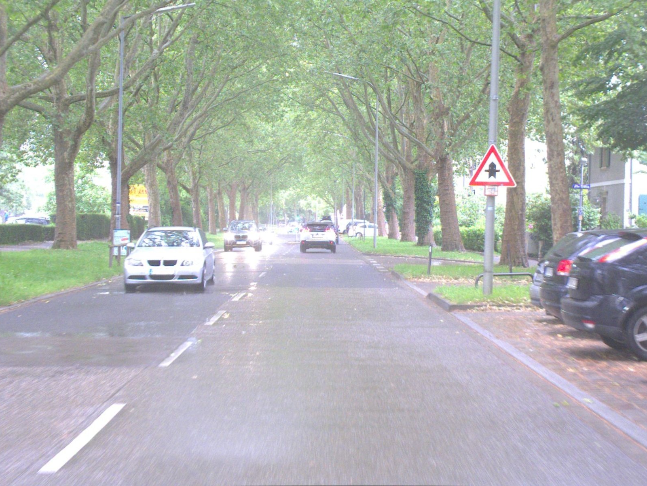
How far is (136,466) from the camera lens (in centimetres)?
878

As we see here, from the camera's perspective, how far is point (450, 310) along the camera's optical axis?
24.0 m

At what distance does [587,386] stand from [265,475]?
516 cm

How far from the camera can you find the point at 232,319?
816 inches

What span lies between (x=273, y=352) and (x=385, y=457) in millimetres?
6947

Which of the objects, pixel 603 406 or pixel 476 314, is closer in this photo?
pixel 603 406

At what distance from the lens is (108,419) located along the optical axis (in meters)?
10.6

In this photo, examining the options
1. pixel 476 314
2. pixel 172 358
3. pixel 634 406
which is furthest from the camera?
pixel 476 314

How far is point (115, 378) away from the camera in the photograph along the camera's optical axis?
1329 centimetres

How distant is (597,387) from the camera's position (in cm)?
1252

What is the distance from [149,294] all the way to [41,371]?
13743 mm

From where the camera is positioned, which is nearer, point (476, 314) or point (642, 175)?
point (476, 314)

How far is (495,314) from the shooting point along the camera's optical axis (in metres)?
22.2

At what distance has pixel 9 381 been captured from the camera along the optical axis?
1295 cm

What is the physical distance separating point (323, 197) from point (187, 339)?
730cm

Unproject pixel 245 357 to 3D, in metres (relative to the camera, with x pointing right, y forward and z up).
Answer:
(-0.85, 15.12, -1.24)

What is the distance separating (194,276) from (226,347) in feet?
47.4

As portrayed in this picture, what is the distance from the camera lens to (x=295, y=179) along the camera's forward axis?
24.3m

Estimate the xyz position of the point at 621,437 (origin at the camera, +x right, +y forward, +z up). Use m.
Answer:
(2.14, 9.94, -1.39)

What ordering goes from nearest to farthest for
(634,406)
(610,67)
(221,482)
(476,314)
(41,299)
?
(221,482) → (634,406) → (476,314) → (41,299) → (610,67)

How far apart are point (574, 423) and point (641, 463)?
1713 mm

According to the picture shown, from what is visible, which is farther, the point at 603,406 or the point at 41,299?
the point at 41,299

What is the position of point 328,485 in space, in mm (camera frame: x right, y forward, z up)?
(27, 8068, -1400)
